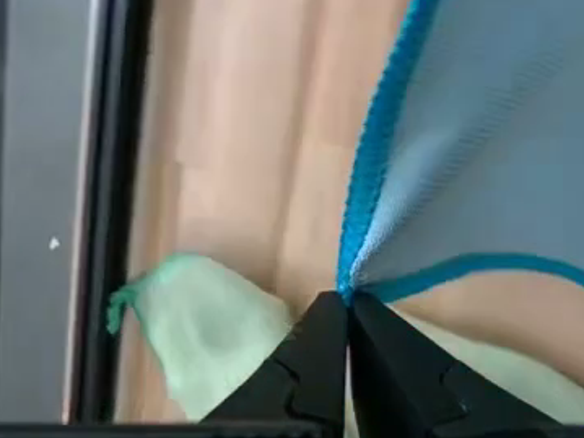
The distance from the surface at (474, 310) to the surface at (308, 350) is 0.164 meters.
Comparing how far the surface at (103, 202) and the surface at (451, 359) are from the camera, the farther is the surface at (103, 202).
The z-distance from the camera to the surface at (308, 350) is 0.076 meters.
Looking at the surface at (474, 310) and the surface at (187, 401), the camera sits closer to the surface at (474, 310).
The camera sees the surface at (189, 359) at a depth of 0.284 meters.
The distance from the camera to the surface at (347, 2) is 0.227 meters.
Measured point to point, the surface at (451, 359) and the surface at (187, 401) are 0.237 meters apart.
